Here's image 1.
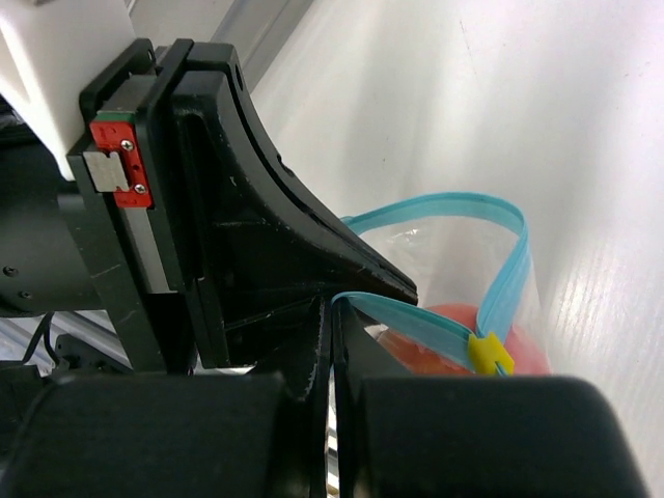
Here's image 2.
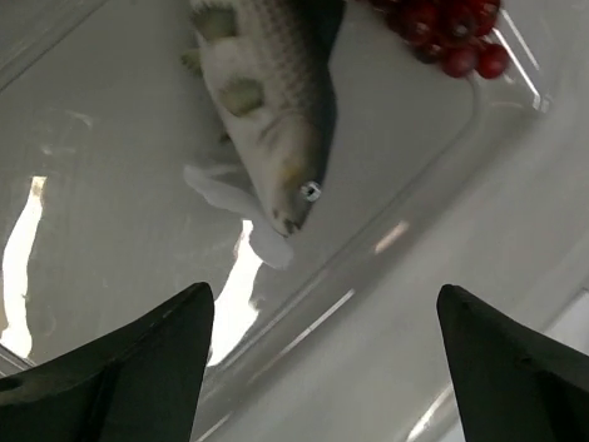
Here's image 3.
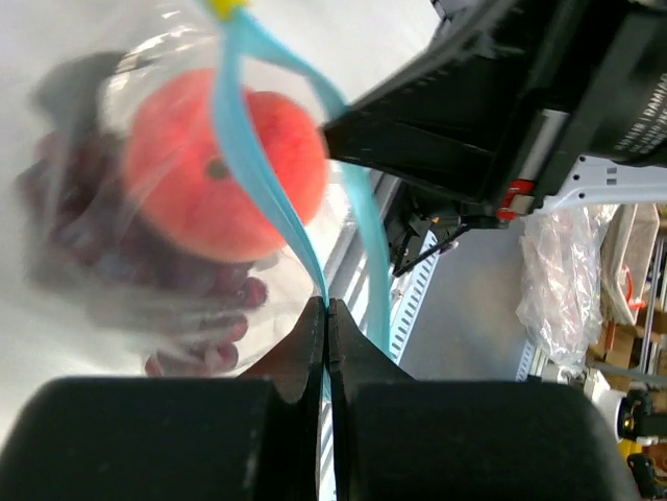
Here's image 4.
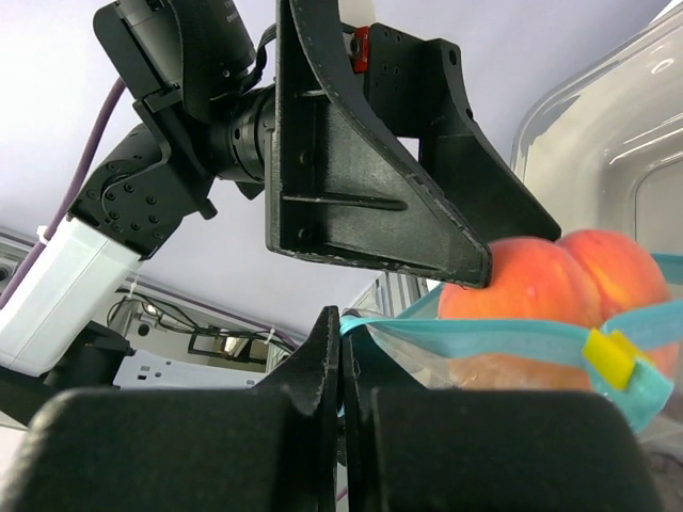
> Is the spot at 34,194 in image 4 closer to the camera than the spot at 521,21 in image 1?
No.
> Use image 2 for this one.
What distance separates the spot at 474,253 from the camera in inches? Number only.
12.4
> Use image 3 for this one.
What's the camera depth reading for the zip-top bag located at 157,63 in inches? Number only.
12.1
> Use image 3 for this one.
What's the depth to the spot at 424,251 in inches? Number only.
19.5
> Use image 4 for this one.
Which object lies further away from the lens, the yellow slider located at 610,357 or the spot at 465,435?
yellow slider located at 610,357
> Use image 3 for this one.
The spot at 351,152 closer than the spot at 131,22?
Yes.
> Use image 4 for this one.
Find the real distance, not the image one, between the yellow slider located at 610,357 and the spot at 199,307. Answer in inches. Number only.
29.5
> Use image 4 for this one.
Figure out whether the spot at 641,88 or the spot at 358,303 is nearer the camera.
spot at 641,88
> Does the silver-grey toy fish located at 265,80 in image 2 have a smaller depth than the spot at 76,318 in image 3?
Yes.
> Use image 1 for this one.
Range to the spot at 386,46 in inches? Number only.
12.4
